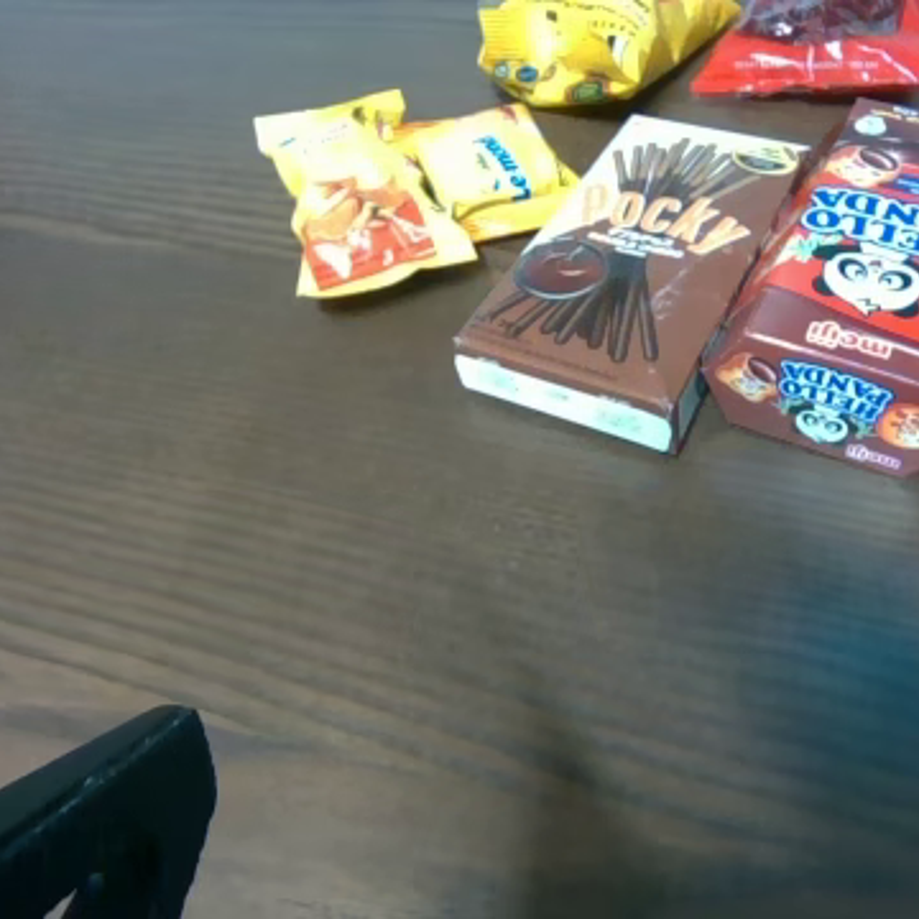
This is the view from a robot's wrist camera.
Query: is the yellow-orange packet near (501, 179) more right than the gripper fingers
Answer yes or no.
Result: No.
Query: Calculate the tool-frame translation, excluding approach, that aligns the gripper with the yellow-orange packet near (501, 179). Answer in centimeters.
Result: Left: 3.1 centimeters, then up: 2.8 centimeters.
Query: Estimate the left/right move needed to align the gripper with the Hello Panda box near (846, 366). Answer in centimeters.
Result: Right: 7.5 centimeters.
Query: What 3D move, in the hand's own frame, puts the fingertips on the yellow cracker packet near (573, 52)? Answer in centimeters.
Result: Left: 0.4 centimeters, then up: 7.4 centimeters, then forward: 32.7 centimeters.
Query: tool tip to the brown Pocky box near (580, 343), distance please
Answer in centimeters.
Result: 18.1 centimeters.
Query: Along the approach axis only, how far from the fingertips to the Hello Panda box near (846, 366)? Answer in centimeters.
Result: 15.3 centimeters.
